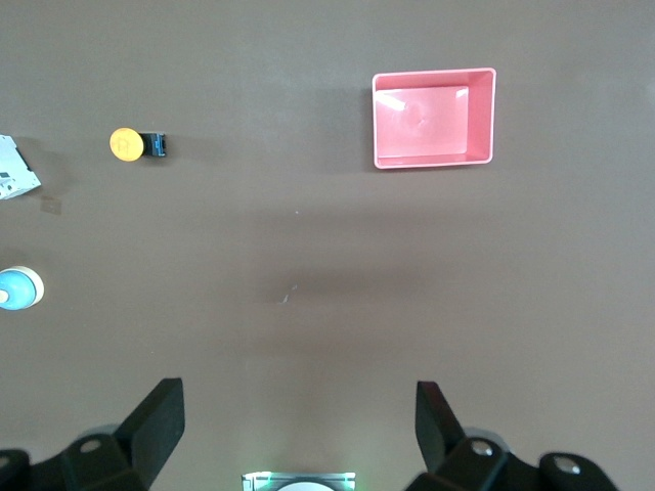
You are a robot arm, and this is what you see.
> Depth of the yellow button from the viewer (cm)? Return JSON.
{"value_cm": 46.8}
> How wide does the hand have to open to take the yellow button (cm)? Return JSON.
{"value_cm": 4.0}
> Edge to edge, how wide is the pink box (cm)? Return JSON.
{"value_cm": 15.0}
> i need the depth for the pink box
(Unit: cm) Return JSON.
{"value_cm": 53.6}
